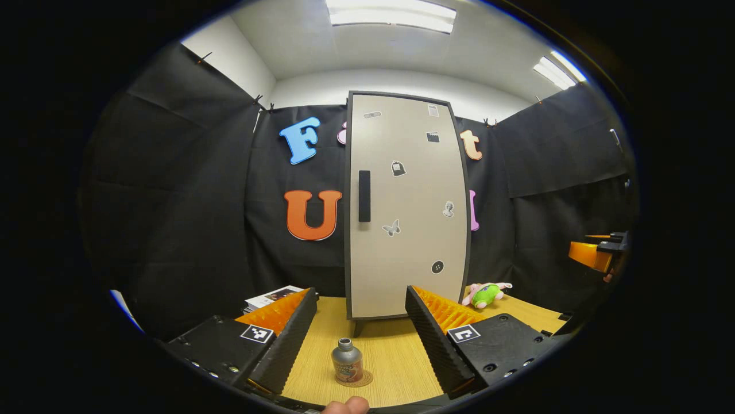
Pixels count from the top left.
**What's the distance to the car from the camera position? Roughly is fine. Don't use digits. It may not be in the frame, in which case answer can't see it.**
can't see it

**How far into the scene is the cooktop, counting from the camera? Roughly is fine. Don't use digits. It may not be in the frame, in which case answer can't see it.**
can't see it

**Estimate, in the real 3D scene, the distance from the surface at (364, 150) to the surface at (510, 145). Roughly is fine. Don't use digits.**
One hundred twenty centimetres.

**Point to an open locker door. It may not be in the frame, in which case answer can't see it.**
can't see it

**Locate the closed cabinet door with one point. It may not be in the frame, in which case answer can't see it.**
(406, 207)

